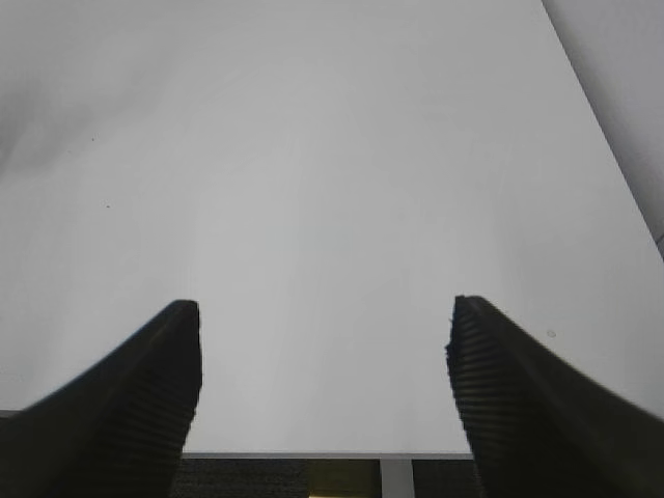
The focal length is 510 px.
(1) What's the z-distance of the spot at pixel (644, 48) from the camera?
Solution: 50 centimeters
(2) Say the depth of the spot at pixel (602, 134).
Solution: 52 centimeters
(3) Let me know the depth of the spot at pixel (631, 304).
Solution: 41 centimeters
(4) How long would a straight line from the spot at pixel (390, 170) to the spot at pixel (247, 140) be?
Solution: 14 centimeters
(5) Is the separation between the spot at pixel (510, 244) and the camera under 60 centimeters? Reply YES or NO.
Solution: YES
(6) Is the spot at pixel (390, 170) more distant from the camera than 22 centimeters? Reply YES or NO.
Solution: YES
